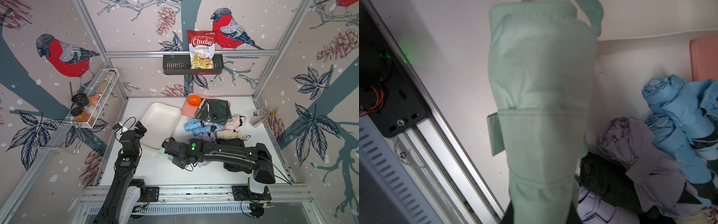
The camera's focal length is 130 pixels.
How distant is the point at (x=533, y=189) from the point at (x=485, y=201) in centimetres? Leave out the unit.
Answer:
22.8
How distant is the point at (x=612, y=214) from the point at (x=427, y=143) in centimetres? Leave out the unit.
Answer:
34.1
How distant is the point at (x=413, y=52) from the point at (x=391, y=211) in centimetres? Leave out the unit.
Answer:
24.5
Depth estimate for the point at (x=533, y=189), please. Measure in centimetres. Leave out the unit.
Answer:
6.0
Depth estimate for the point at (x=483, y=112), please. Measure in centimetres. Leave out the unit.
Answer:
22.0
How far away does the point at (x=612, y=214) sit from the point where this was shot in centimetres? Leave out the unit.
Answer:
22.0
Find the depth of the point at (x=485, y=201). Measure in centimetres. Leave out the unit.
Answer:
22.9
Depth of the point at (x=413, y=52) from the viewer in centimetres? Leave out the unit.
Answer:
20.1
